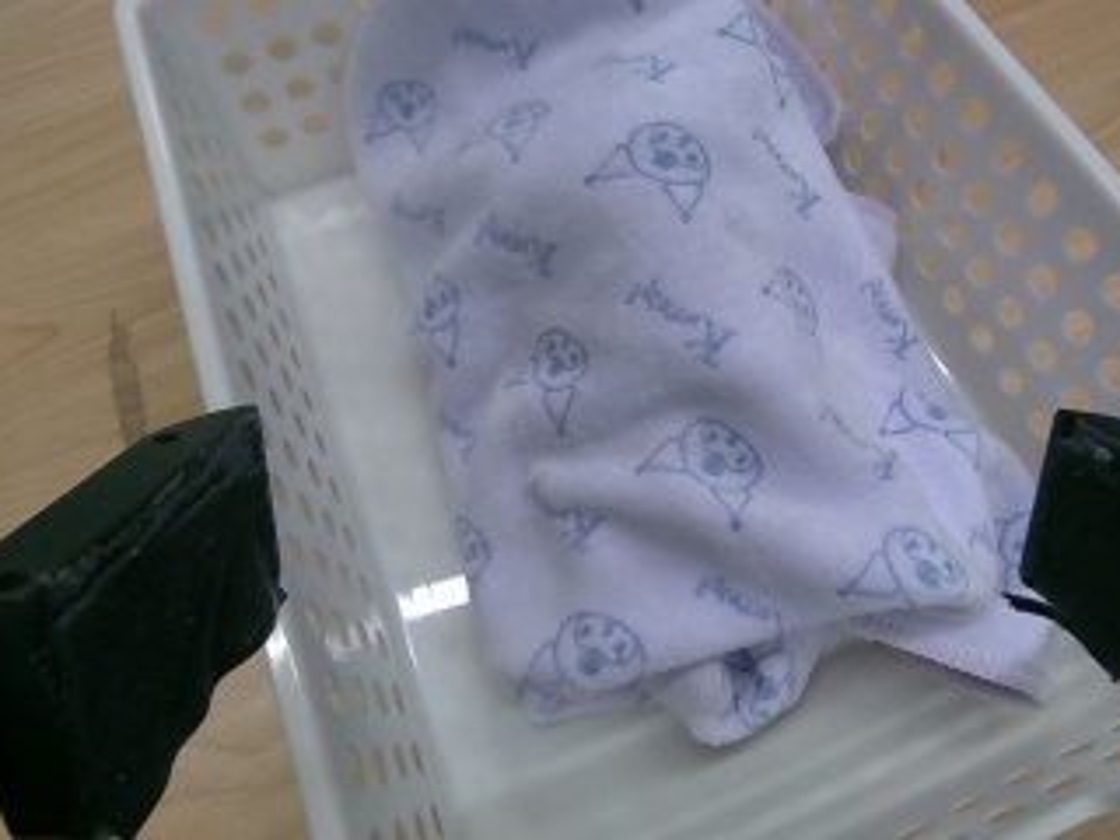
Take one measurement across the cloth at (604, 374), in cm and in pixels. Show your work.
True size ~ 13.8 cm
Opposite edges: (442, 417), (899, 297)
Size in the image = sqrt((899 - 442)**2 + (417 - 297)**2) = 472 px
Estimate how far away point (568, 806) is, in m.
0.200
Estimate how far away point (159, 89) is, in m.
0.201
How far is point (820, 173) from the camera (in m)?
0.213
